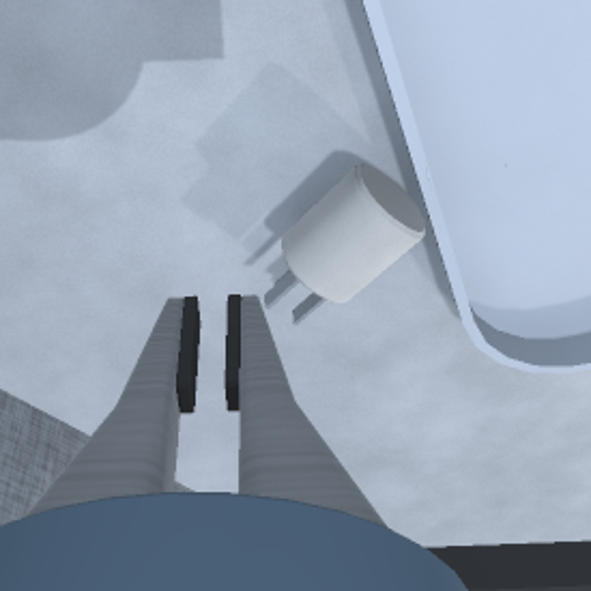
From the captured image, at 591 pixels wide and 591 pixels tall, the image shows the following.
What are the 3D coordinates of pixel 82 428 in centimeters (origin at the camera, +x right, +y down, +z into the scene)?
(-9.2, 5.6, 32.7)

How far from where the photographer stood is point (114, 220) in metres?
0.248

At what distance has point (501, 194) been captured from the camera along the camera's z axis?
0.819ft

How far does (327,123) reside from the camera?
0.747 feet

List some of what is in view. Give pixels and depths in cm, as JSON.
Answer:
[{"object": "plug", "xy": [347, 239], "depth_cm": 22.8}]

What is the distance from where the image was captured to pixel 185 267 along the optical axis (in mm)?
266

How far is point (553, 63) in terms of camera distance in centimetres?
21.6

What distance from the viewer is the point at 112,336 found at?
0.945 ft

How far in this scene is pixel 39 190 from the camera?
9.33 inches

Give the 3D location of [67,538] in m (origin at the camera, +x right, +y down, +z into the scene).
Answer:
(-0.021, 0.022, 0.070)

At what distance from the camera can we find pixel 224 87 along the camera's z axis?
216 millimetres
